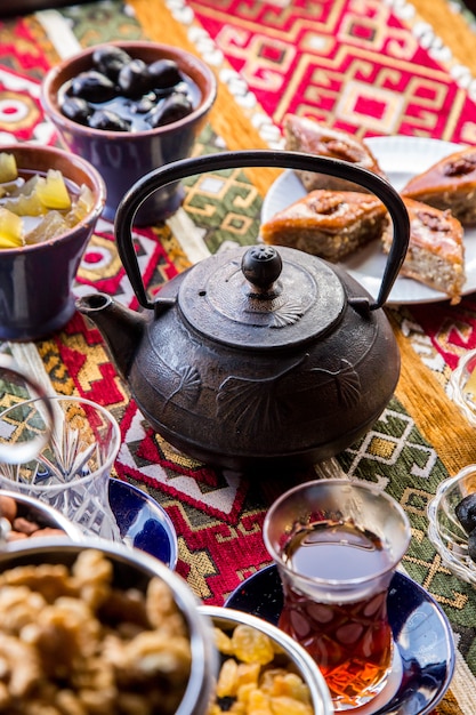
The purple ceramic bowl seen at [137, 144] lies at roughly 34.5 inches from the camera.
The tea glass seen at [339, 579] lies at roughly 23.6 inches from the camera.
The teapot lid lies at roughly 27.4 inches from the camera.
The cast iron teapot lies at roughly 27.0 inches from the camera.
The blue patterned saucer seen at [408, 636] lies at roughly 25.1 inches from the camera.
